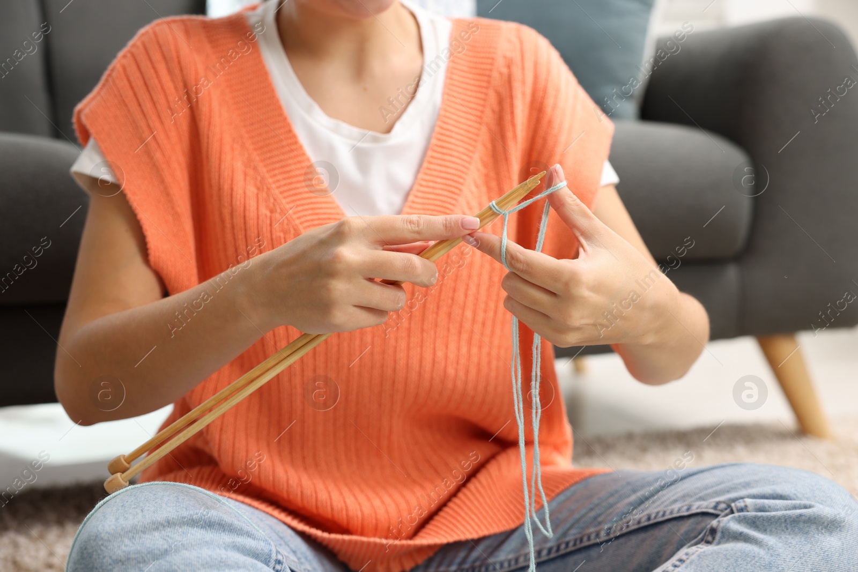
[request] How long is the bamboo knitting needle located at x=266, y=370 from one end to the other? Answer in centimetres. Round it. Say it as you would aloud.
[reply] Thirty-three centimetres
